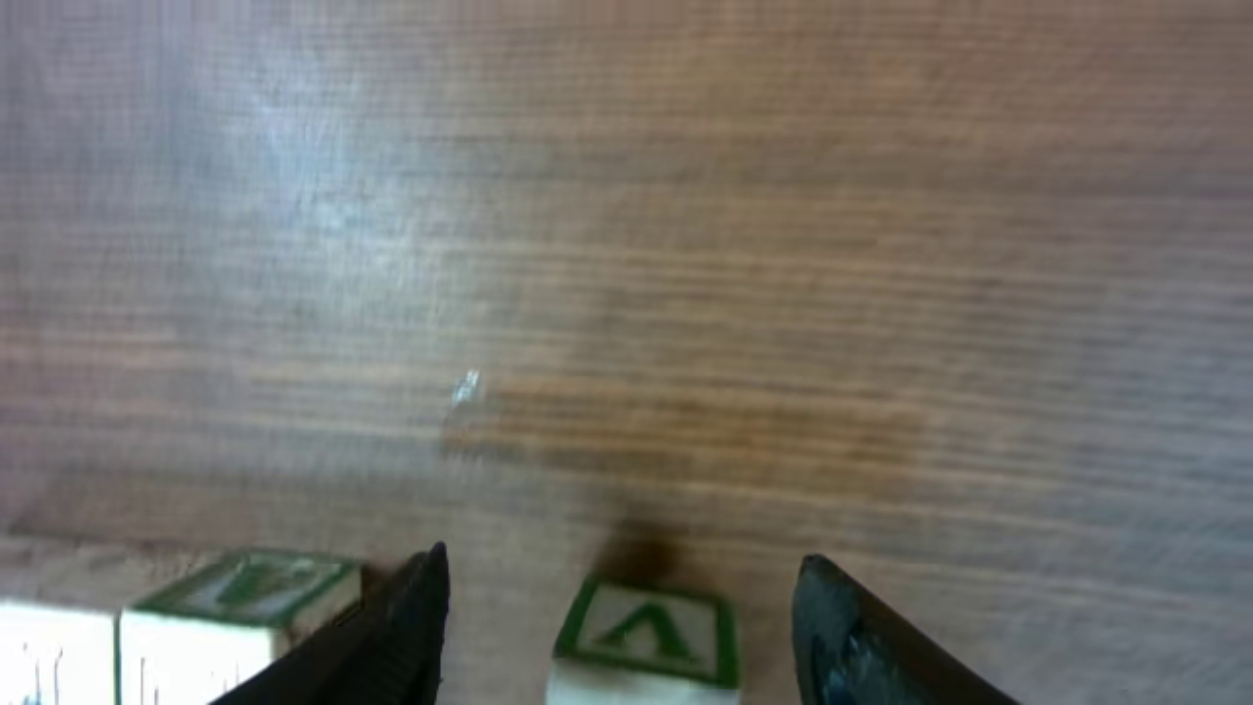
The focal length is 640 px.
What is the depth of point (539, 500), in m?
0.126
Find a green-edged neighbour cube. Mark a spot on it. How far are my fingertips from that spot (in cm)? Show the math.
Where the fingertips would meet: at (619, 583), depth ~ 9.5 cm
Green-edged neighbour cube: at (647, 649), depth ~ 10.2 cm
Ahead = object depth - fingertip depth = 10.2 - 9.5 = 0.7 cm
Right of the fingertips ~ 0.4 cm
Down from the fingertips ~ 1.3 cm
Distance = sqrt(ahead**2 + right**2 + down**2) = sqrt(0.7**2 + 0.4**2 + 1.3**2) = 1.5 cm
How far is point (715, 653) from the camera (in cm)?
10.4
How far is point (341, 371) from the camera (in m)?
0.131
